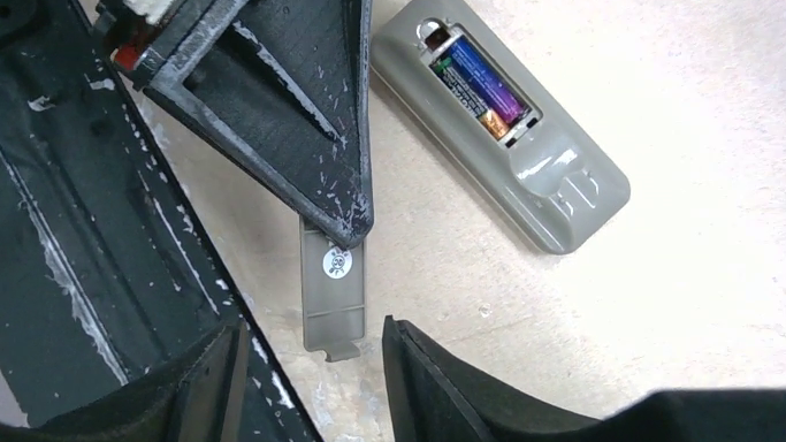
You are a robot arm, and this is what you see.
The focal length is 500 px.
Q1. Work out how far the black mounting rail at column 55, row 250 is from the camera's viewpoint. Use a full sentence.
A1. The distance between the lens and the black mounting rail at column 55, row 250 is 9.1 inches.

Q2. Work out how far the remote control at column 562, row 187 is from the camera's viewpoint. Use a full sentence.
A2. The distance between the lens and the remote control at column 562, row 187 is 8.5 inches.

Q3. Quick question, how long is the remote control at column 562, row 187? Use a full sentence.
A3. Measured along its longest side, the remote control at column 562, row 187 is about 5.1 inches.

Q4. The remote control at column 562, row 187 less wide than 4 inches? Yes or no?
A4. Yes

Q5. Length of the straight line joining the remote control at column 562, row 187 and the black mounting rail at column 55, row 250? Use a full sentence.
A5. The Euclidean distance from the remote control at column 562, row 187 to the black mounting rail at column 55, row 250 measures 9.0 inches.

